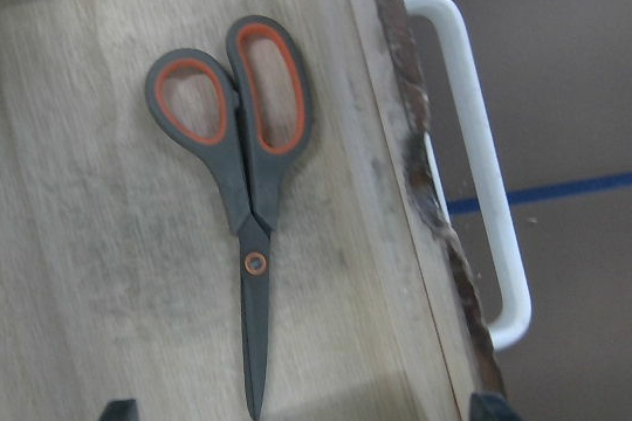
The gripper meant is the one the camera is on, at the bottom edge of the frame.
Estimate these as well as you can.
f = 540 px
**Question:** Starting from the current fingertip position, how should the arm move in the gripper frame to reach the handle located at (430,5)?
**Answer:** Right 2.4 inches; up 5.5 inches; forward 3.5 inches

